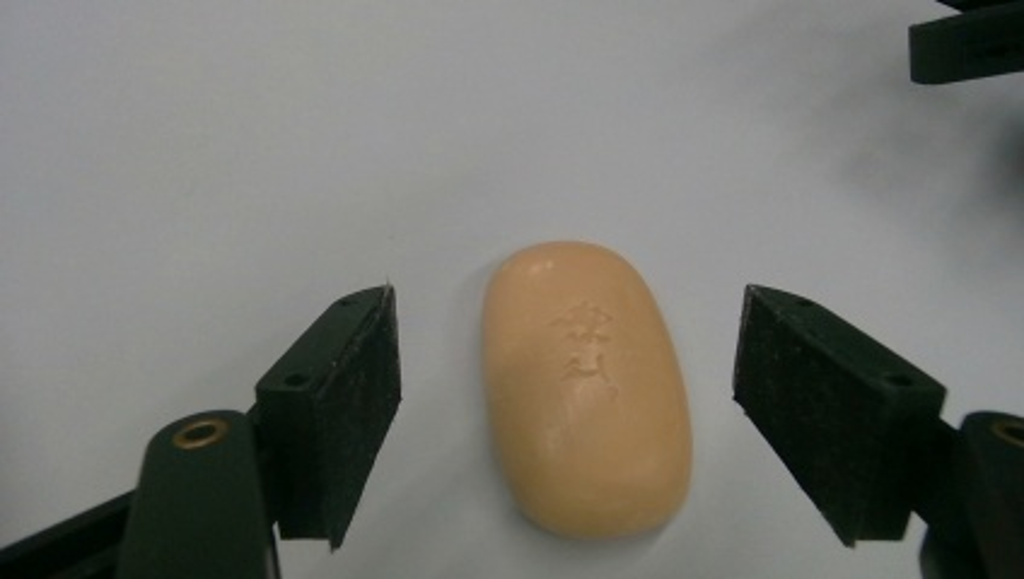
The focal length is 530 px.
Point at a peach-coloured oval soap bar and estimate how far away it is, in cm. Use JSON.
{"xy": [588, 389], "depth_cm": 14.2}
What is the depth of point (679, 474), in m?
0.139
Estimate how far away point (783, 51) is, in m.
0.281
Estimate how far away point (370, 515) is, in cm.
14.1
